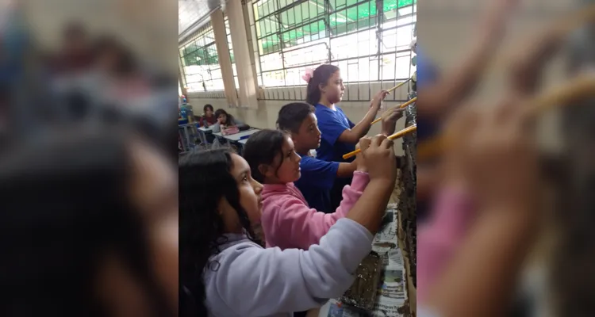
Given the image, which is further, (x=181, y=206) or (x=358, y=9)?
(x=358, y=9)

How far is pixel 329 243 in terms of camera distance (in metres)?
0.32

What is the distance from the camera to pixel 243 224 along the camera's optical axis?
0.40 meters

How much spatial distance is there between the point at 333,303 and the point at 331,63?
2.10 feet

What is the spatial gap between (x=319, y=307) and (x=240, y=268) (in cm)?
16

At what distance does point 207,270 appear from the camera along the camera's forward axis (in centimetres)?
33

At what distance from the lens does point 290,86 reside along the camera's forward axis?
2.24 feet

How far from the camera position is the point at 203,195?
34 centimetres

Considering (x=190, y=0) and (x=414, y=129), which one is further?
(x=414, y=129)

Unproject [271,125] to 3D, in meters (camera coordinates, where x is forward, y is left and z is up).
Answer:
(0.63, 0.07, 0.09)

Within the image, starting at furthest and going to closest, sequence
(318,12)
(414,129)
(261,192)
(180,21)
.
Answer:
1. (318,12)
2. (261,192)
3. (414,129)
4. (180,21)

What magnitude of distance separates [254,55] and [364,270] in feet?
1.91

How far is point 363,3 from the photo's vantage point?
27.0 inches

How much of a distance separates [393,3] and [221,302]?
82 cm

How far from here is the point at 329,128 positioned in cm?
68

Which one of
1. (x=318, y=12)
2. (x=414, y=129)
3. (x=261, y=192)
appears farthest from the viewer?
(x=318, y=12)

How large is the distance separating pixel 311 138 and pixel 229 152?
27 cm

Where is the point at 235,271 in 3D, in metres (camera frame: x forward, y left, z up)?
(0.33, 0.09, -0.16)

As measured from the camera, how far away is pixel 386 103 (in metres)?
0.84

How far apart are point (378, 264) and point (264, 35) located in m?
0.64

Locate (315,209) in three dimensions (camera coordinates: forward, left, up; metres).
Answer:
(0.49, -0.04, -0.11)

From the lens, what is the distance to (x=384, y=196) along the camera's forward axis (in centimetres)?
34
